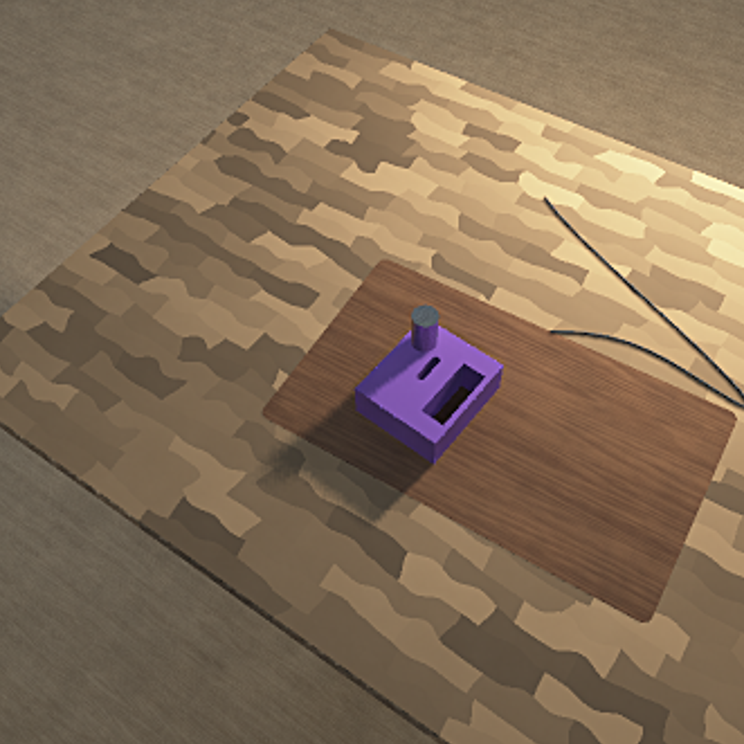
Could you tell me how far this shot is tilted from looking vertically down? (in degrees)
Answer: ~33 degrees
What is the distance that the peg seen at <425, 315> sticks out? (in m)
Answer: ~0.05 m
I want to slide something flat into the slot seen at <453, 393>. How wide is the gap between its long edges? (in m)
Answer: ~0.03 m
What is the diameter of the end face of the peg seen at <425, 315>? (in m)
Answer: ~0.03 m
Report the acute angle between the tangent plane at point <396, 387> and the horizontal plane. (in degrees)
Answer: ~0 degrees
